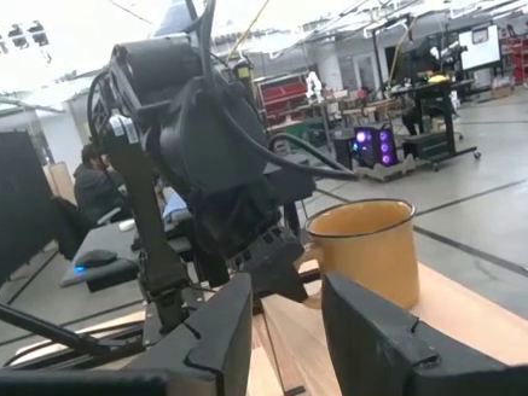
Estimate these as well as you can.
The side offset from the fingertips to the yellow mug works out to 96 millimeters to the right.
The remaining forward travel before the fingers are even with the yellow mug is 241 millimeters.
